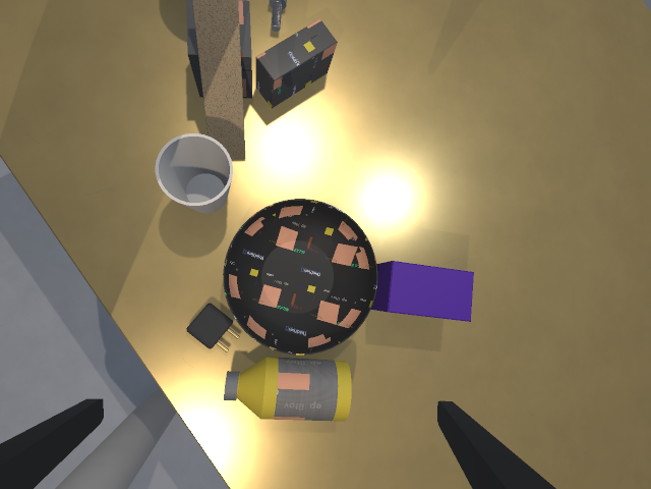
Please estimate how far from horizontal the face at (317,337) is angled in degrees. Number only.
51
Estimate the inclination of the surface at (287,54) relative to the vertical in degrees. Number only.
90
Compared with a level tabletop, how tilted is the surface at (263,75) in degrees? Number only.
89
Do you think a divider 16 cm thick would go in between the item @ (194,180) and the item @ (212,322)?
no
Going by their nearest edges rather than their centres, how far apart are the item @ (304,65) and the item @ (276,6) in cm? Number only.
4
